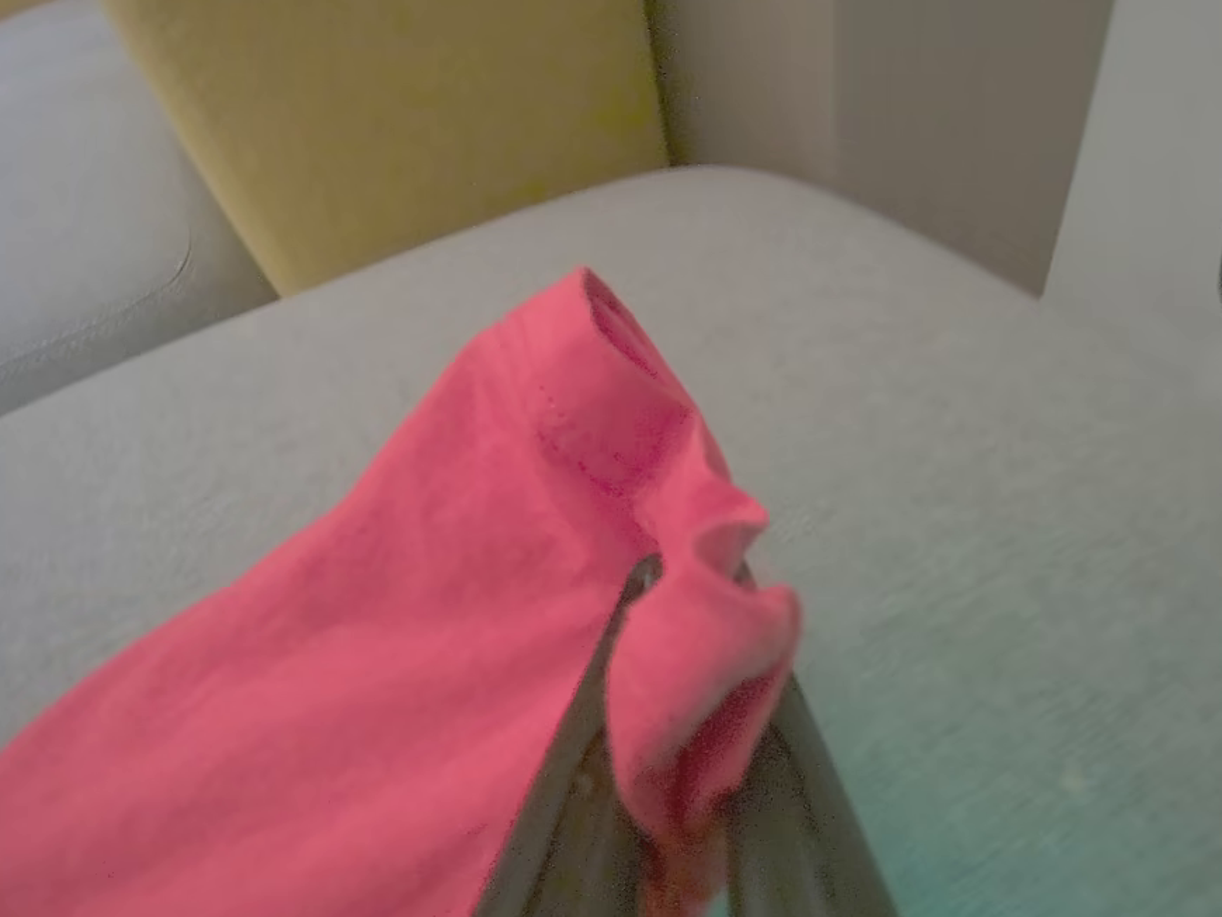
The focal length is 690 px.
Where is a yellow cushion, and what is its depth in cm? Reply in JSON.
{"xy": [402, 93], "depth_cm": 41.2}
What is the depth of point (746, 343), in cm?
24.7
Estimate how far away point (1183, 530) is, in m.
0.173
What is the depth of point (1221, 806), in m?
0.133
